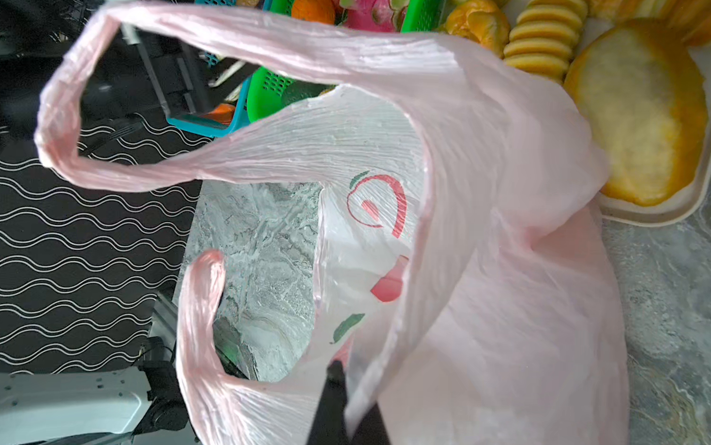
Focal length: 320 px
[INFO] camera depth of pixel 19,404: 34.1 cm
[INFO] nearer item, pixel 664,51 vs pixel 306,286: Pixel 664,51
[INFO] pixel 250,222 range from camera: 59.8 cm
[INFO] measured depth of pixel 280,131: 15.6 cm
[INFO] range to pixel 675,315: 27.1 cm
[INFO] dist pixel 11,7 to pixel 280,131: 20.7 cm
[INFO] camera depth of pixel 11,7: 18.9 cm
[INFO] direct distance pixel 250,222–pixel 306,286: 18.0 cm
